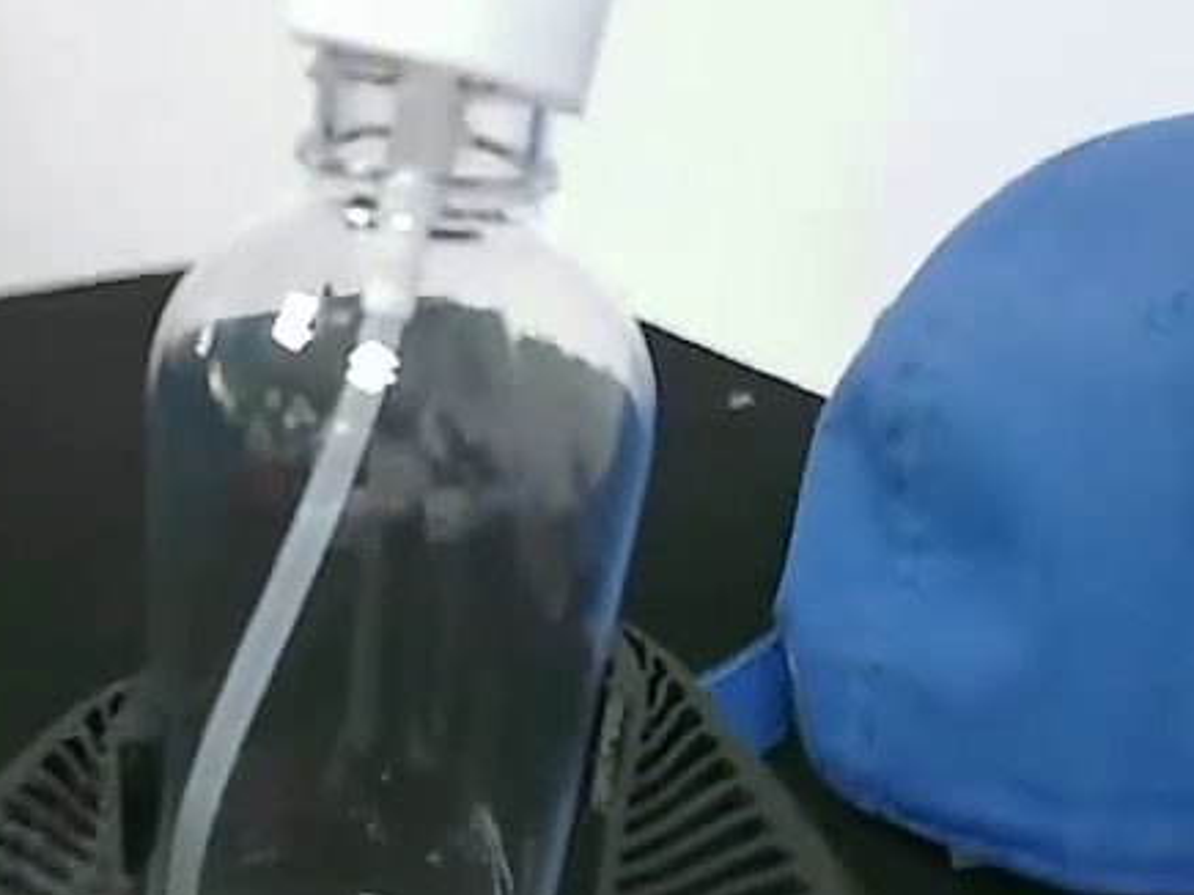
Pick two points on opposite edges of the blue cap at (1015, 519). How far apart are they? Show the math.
Real span ≈ 12.0 cm
Endpoints: (1015, 179), (1015, 871)
Span in pixels = 871 - 179 = 692 px
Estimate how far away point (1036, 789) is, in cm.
19.0
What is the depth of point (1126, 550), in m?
0.19
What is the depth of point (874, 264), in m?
0.40
